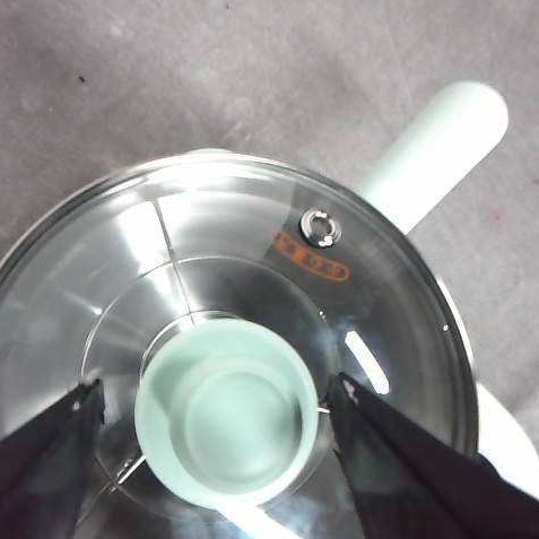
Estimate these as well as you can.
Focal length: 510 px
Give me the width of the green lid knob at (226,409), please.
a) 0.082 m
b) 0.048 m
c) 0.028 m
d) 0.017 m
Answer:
b
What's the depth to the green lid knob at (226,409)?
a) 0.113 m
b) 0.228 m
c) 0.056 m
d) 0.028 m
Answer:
a
